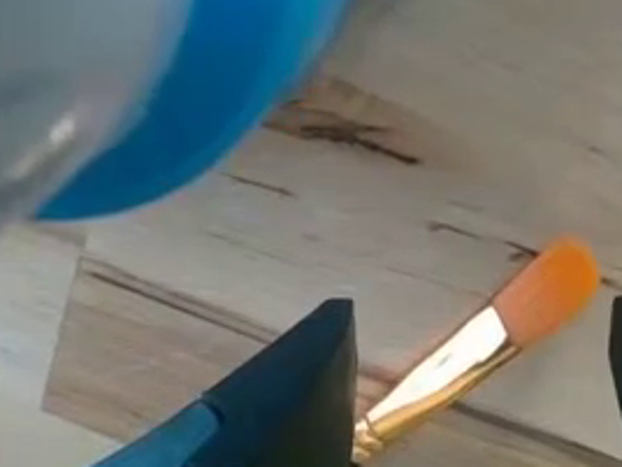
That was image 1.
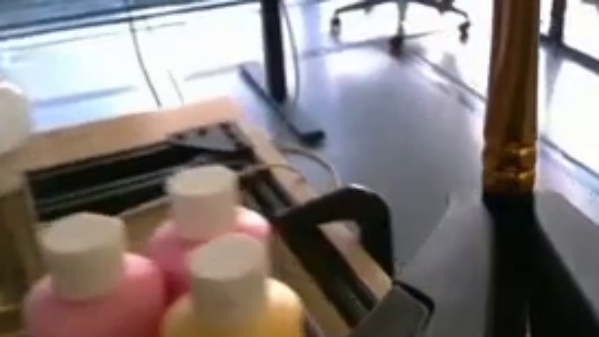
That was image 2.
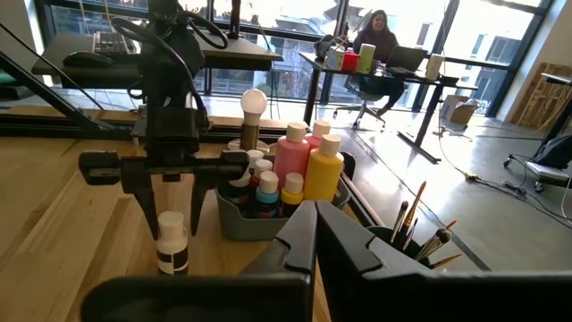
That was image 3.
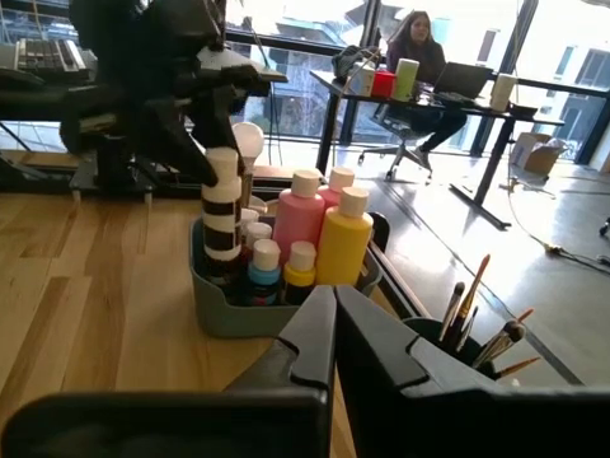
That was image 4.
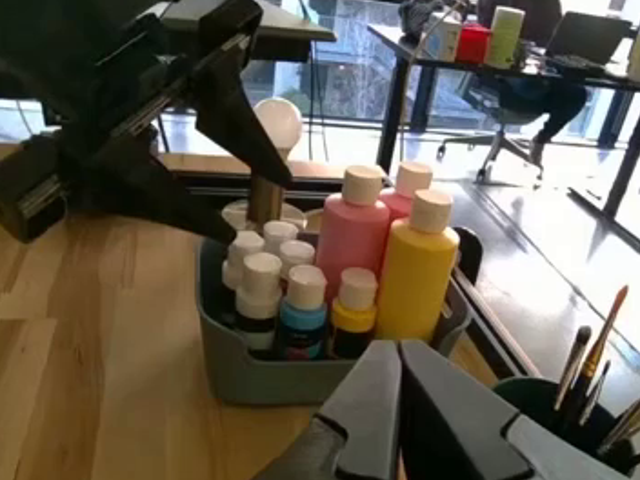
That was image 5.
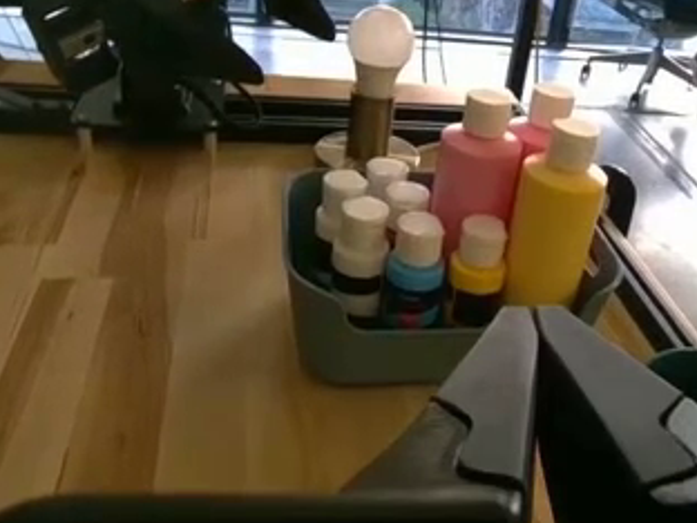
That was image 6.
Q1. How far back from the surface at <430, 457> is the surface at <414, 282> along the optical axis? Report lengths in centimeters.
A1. 35.5cm behind.

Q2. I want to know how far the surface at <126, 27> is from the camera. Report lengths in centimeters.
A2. Maybe 38.4cm.

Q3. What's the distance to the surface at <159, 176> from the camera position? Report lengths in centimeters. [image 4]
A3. About 71.3cm from the camera.

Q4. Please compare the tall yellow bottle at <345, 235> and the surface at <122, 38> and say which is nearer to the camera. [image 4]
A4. The surface at <122, 38> is nearer.

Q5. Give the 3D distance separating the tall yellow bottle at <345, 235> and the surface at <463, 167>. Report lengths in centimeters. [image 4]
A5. Straight line: 390.9cm.

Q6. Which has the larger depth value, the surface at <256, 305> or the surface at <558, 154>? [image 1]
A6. The surface at <256, 305> is the more distant one.

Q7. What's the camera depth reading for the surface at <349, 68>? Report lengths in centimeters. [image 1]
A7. Somewhere near 11.0cm.

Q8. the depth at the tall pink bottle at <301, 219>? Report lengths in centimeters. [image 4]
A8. About 43.0cm.

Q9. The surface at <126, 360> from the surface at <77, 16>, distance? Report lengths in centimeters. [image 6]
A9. Best guess: 19.8cm.

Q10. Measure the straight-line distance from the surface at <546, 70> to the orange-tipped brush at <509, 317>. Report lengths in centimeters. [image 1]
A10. ~4.2cm

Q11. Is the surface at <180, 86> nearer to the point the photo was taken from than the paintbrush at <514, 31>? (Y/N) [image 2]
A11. N

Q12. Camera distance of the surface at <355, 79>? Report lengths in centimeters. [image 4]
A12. 234.2cm from the camera.

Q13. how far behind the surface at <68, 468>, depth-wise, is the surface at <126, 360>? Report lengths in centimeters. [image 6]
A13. Around 6.6cm deeper.

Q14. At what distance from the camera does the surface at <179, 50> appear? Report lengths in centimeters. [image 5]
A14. 33.9cm from the camera.

